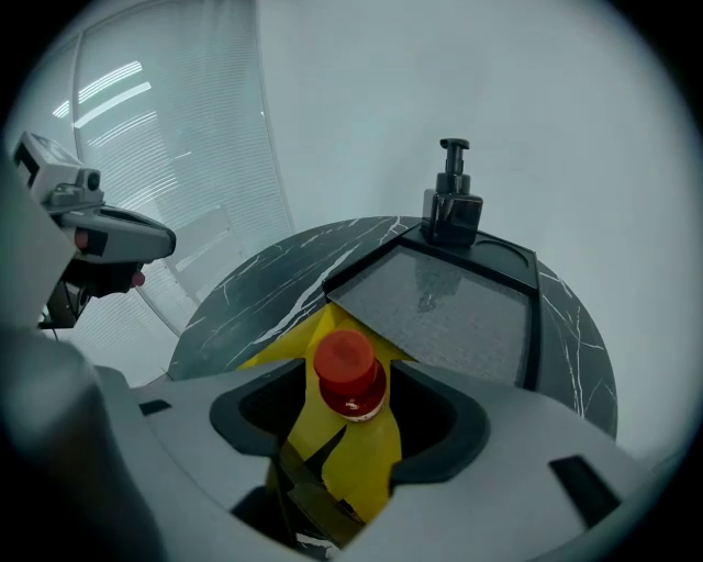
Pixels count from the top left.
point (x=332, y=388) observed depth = 0.078 meters
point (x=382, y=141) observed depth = 0.527 meters
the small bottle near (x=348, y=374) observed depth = 0.074 meters
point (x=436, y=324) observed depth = 0.137 meters
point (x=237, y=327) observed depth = 0.222 meters
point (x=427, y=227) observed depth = 0.217 meters
